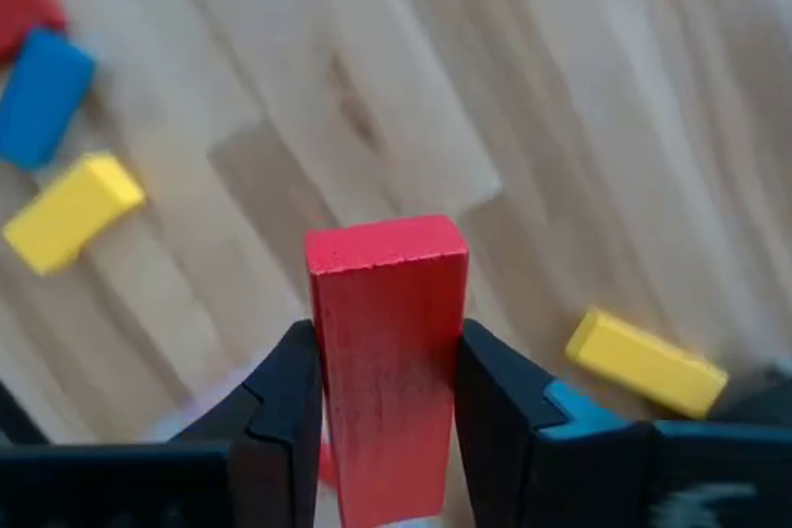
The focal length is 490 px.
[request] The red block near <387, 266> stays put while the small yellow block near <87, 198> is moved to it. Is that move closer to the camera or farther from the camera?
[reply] closer
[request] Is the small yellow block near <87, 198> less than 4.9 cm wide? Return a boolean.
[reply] true
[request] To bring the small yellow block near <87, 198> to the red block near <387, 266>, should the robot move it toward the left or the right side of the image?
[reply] right
